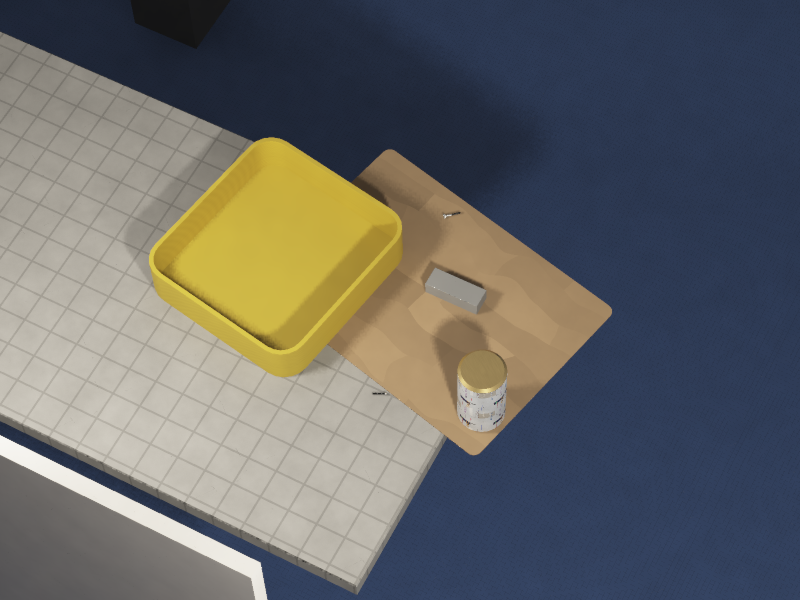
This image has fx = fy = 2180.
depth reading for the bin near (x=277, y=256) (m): 3.12
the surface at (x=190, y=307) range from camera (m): 3.04
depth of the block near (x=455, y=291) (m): 3.06
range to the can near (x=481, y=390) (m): 2.87
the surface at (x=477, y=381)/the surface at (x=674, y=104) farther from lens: surface at (x=674, y=104)
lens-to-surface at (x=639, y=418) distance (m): 4.03
